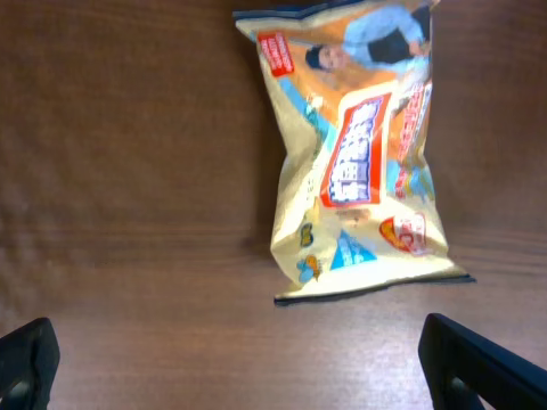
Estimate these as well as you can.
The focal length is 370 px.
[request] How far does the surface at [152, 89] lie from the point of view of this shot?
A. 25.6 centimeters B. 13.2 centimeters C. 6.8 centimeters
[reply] A. 25.6 centimeters
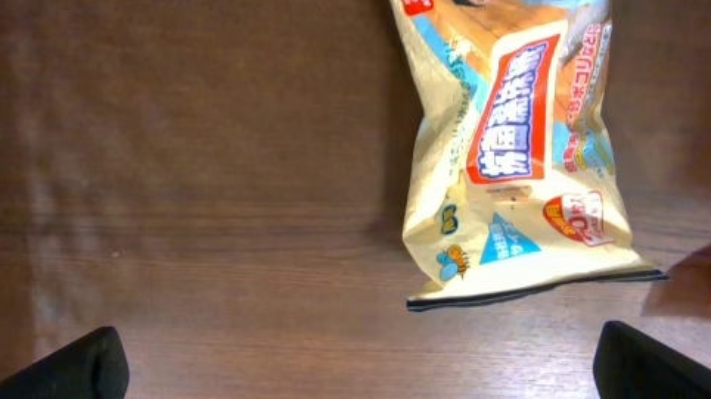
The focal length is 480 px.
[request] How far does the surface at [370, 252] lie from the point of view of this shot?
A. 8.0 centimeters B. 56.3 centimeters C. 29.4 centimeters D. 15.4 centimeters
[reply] C. 29.4 centimeters
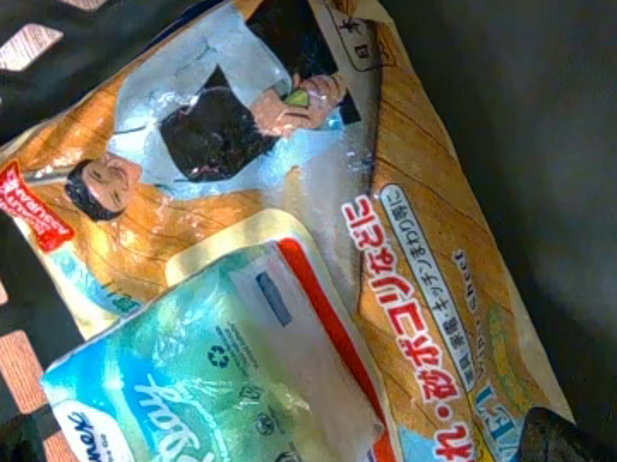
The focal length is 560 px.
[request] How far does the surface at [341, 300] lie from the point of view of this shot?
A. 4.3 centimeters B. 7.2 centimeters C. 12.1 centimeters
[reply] C. 12.1 centimeters
